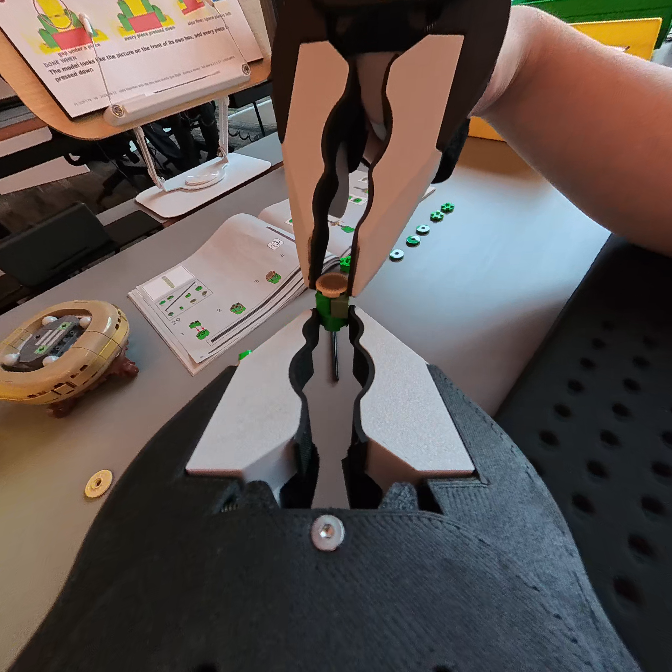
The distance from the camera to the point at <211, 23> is 386 mm.
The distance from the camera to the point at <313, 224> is 121 mm.
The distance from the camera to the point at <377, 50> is 125 mm.
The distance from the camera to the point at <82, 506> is 194 mm.
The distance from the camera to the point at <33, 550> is 182 mm.
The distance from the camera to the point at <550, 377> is 183 mm.
